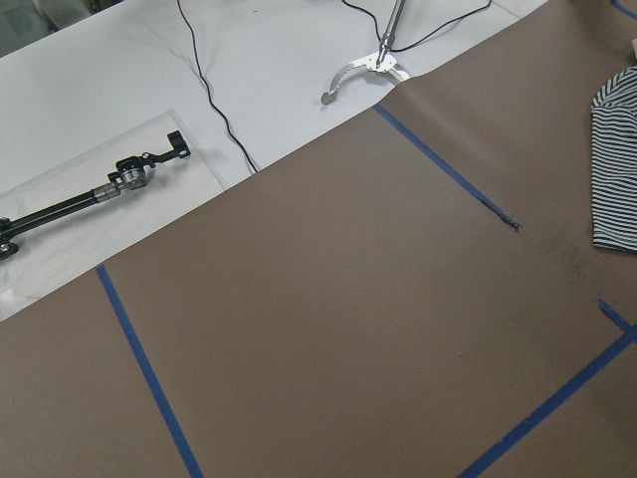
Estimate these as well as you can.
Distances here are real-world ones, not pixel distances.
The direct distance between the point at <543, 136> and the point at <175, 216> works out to 51.2 cm.
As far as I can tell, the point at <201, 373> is 46.1 cm from the camera.
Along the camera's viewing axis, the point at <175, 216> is 69.0 cm out.
